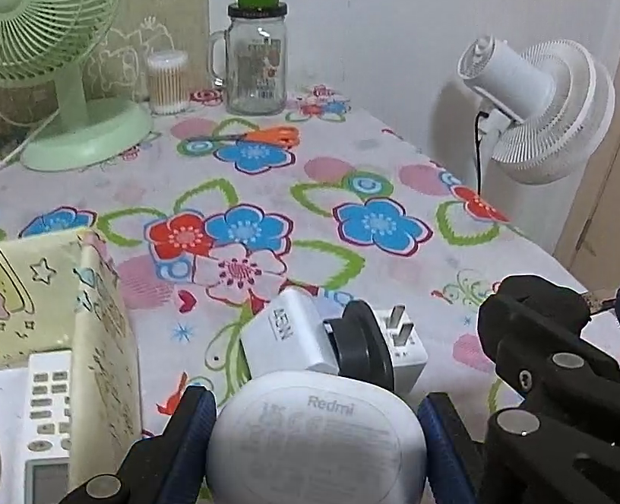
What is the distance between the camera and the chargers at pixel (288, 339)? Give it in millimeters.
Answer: 242 millimeters
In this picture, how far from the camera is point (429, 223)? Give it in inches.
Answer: 15.8 inches
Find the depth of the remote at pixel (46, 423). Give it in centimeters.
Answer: 20.1 centimeters
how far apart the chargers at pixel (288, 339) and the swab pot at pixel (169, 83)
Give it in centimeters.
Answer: 44.4 centimeters
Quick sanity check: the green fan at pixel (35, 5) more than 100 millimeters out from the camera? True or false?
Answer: True
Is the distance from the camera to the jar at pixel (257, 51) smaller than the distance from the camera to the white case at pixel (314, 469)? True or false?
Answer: False
